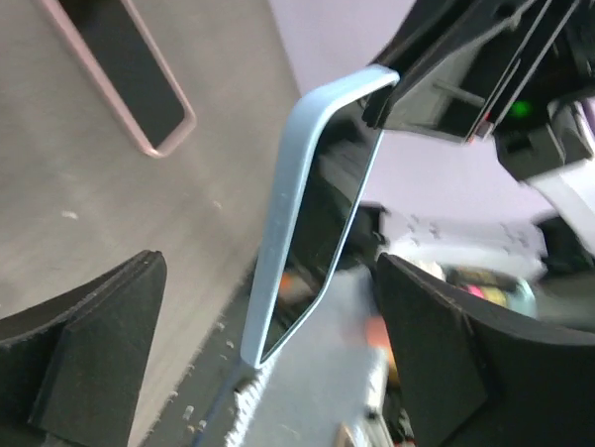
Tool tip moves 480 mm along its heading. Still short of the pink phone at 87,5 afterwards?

No

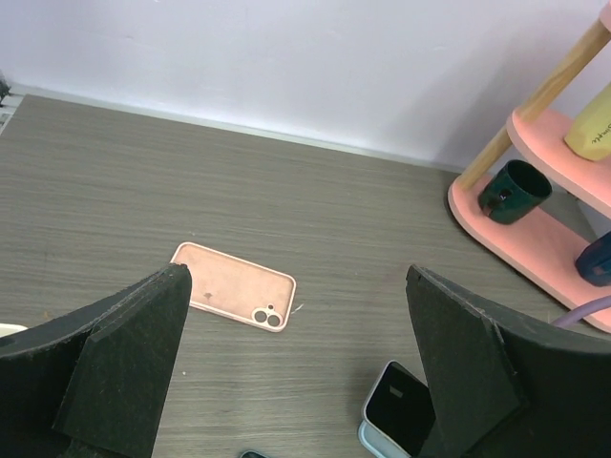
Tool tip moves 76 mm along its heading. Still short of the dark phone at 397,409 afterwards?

No

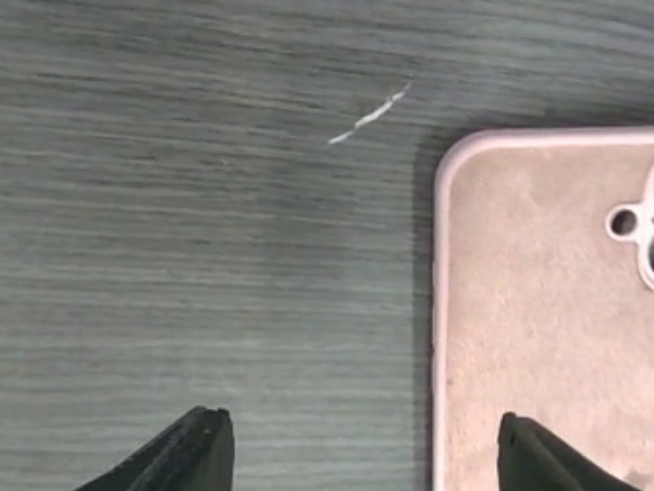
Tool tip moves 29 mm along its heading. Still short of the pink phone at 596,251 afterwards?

Yes

